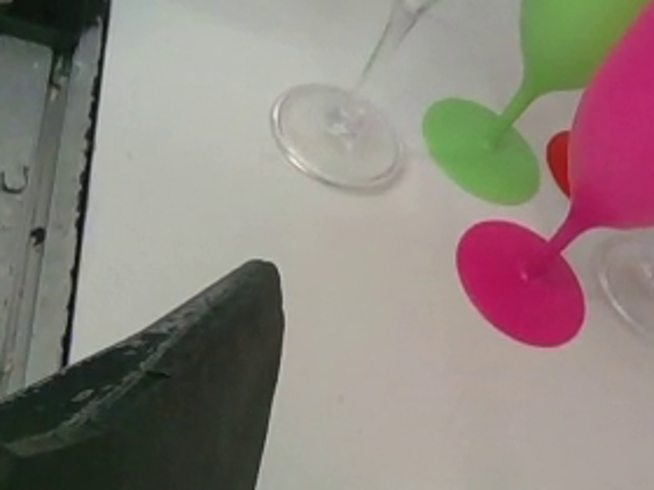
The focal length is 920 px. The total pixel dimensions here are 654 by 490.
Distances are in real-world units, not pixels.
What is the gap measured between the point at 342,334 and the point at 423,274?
60mm

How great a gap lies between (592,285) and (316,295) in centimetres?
16.4

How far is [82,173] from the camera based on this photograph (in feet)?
1.26

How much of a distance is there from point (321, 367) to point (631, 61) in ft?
0.56

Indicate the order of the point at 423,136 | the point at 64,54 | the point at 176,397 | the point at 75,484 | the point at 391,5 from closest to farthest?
the point at 75,484
the point at 176,397
the point at 64,54
the point at 423,136
the point at 391,5

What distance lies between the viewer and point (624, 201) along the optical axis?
36.3cm

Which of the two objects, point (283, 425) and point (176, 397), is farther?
point (283, 425)

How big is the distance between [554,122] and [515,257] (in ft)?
0.43

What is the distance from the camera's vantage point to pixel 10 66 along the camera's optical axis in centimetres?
40.3

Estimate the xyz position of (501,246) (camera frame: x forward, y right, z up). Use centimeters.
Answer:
(45.8, 8.8, -0.1)

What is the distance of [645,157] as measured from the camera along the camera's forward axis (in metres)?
0.34

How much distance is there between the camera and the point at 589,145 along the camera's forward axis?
36.3 cm

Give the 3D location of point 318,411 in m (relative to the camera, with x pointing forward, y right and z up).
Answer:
(0.361, -0.002, -0.063)

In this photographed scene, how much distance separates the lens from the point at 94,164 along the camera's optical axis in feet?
1.28

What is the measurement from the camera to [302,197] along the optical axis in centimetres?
42.6

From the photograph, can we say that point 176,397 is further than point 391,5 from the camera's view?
No

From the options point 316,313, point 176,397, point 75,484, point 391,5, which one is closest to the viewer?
point 75,484

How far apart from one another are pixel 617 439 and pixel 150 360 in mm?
353

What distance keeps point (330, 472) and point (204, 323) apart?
0.794ft

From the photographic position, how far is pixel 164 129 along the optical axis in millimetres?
417

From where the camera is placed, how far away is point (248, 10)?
1.611 ft

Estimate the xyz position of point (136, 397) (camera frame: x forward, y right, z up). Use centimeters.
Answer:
(9.6, -1.8, -1.5)

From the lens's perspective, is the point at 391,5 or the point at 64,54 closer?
the point at 64,54
